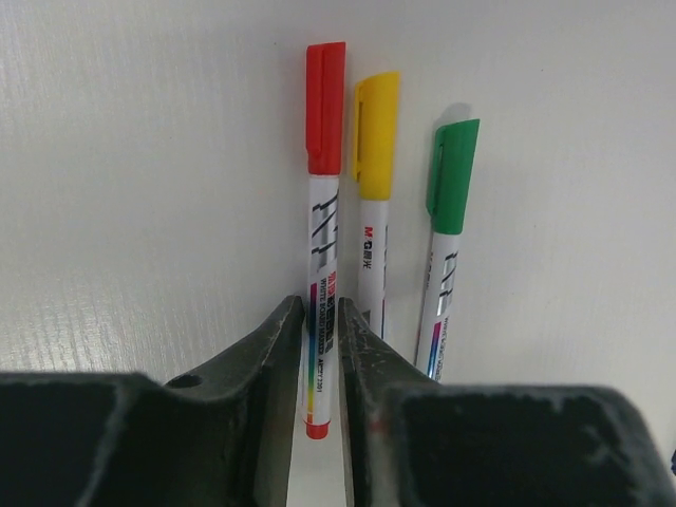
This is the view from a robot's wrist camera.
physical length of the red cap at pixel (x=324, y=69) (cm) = 4
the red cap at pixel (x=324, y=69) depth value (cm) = 12
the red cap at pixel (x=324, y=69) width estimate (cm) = 1
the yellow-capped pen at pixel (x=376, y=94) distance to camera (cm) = 13
